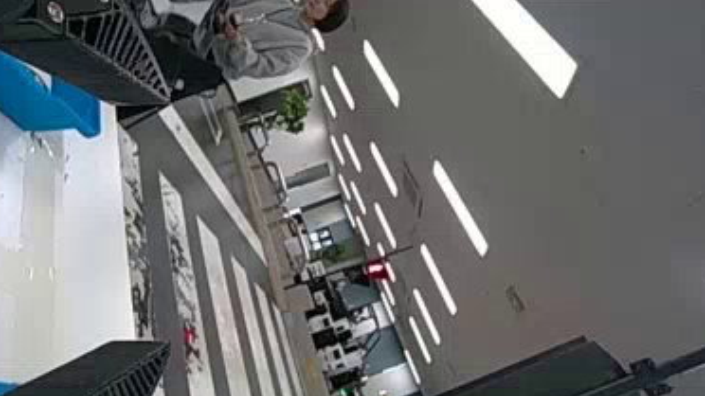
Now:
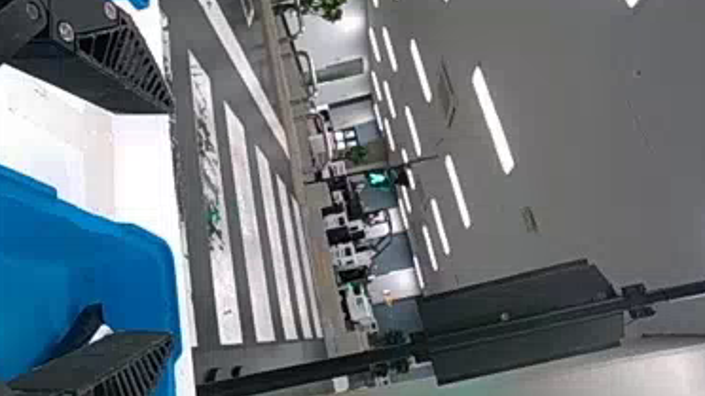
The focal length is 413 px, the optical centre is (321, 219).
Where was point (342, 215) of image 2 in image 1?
[326, 316]
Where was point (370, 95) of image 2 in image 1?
[339, 195]
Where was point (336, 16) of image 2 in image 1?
[298, 128]
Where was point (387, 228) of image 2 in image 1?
[374, 323]
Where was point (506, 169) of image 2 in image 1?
[481, 252]
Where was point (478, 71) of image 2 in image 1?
[438, 164]
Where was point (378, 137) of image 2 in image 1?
[352, 234]
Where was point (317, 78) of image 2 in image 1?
[287, 185]
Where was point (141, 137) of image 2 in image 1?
[93, 267]
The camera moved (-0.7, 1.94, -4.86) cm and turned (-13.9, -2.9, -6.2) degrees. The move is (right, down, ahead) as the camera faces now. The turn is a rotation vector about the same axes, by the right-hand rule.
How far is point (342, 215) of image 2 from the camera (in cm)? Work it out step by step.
In image 1: (326, 316)
Lens distortion: small
With the camera's turn undone = (326, 316) rotated by (13.9, 2.9, 6.2) degrees = (342, 215)
Shift in x = 342 - 342 = 0 px, too small to triangulate
Depth by eye ≈ 952.0 cm
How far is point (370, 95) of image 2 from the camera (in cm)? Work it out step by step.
In image 1: (339, 195)
Lens distortion: small
With the camera's turn undone = (339, 195) rotated by (13.9, 2.9, 6.2) degrees = (370, 94)
Shift in y = 94 - 95 = -1 px, too small to triangulate
Depth by eye ≈ 841.3 cm
